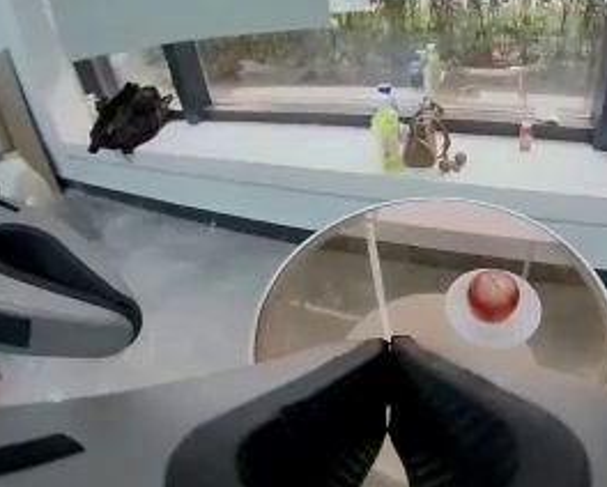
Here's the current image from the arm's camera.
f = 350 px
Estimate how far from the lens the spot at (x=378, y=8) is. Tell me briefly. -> I'd estimate 1.03 meters.
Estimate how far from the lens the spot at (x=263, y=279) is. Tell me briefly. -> I'd estimate 1.45 meters.
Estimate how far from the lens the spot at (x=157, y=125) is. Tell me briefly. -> I'd estimate 1.71 meters.
